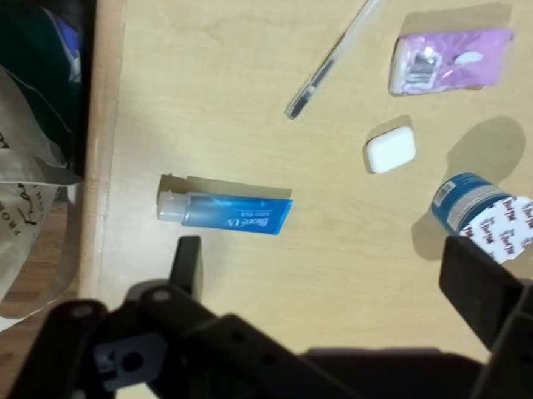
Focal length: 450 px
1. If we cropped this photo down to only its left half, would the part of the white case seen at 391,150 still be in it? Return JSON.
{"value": "no"}
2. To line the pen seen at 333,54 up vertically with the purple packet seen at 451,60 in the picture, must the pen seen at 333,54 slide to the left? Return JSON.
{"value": "no"}
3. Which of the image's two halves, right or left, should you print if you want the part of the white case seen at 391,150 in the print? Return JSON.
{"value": "right"}
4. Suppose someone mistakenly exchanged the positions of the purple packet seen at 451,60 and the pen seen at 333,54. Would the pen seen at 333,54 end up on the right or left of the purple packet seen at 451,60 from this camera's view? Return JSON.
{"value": "right"}
